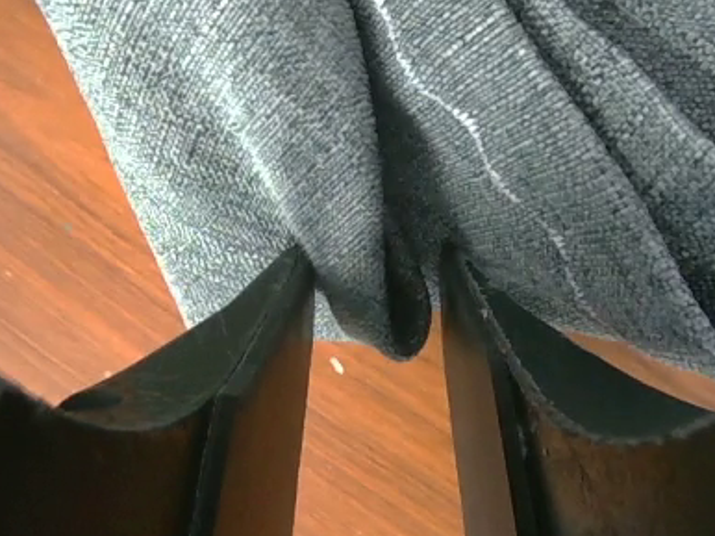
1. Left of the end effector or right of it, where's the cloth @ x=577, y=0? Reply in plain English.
Looks like right.
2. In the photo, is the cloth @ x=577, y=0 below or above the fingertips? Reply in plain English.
The cloth @ x=577, y=0 appears above the fingertips in the photo.
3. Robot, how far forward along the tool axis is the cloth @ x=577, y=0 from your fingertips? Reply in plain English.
Looks like 6 mm.
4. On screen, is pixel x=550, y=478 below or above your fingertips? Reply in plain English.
Pixel x=550, y=478 appears below the fingertips in the 2D image.
